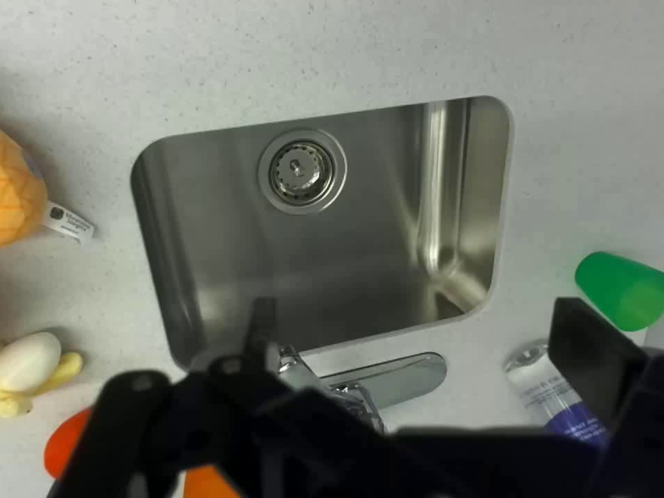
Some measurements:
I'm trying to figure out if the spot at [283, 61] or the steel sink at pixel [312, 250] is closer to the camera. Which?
The spot at [283, 61].
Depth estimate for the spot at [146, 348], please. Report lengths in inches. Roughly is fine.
~20 inches.
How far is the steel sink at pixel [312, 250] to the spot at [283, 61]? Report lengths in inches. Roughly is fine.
~8 inches.
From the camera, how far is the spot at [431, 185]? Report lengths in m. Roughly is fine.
~0.59 metres.
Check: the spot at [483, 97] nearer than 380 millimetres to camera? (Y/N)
N.
